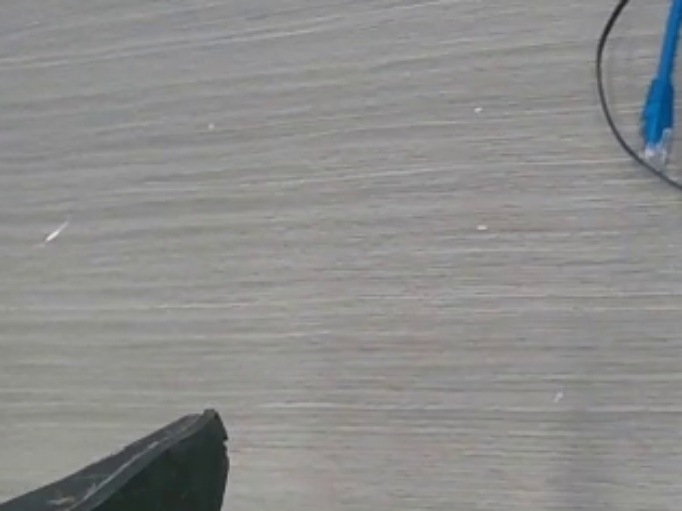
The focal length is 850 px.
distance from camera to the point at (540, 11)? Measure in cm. Approximately 43.2 cm.
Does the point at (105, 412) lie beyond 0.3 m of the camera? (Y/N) Y.
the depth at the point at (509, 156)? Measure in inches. Approximately 16.2 in.
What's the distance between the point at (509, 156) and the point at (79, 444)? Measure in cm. Approximately 26.5 cm.
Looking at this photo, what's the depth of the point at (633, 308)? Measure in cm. Approximately 35.9 cm.
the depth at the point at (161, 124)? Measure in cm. Approximately 51.1 cm.
